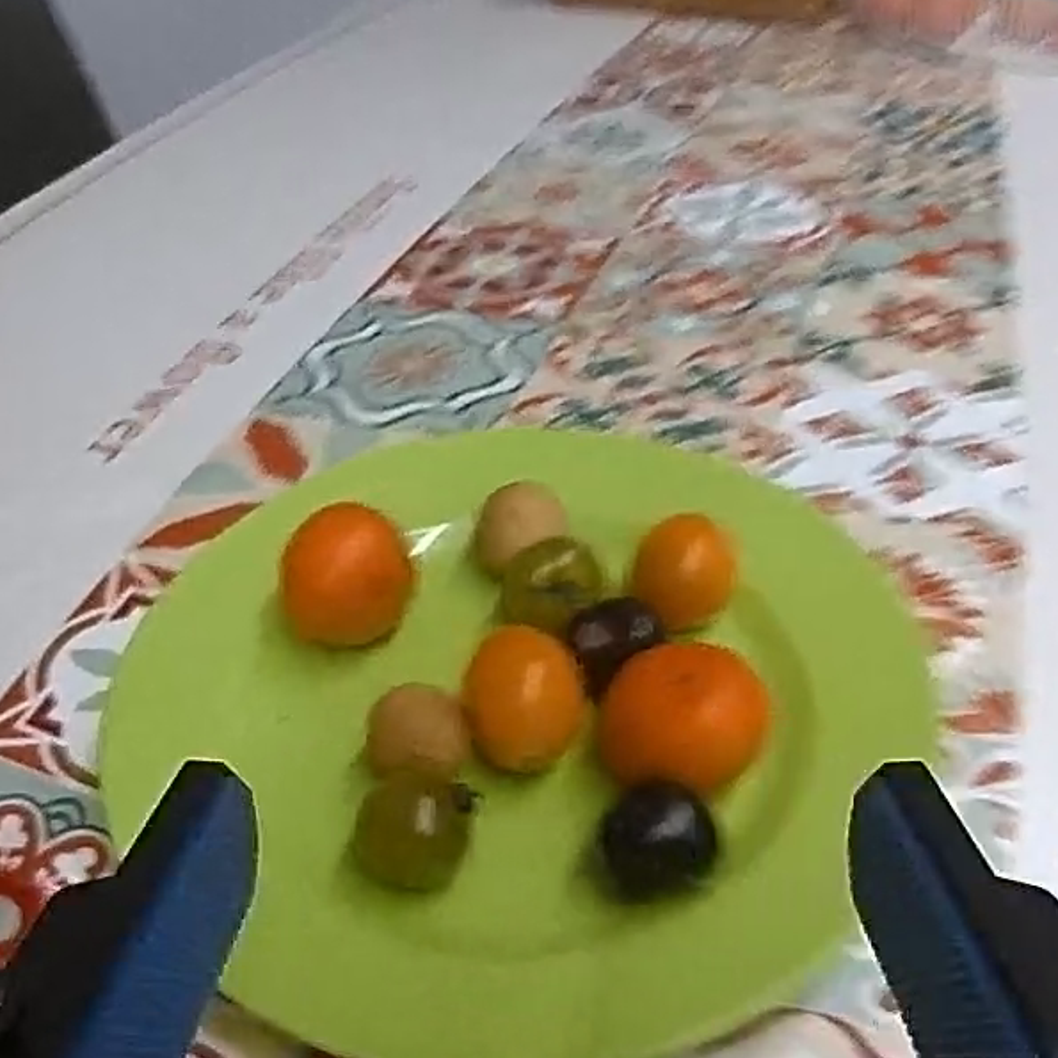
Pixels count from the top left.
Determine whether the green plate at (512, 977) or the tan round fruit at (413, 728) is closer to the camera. the green plate
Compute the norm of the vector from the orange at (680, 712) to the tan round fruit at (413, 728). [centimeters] 6.3 centimeters
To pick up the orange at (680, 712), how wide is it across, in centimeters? 4.0 centimeters
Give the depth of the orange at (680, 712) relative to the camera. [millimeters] 249 millimeters
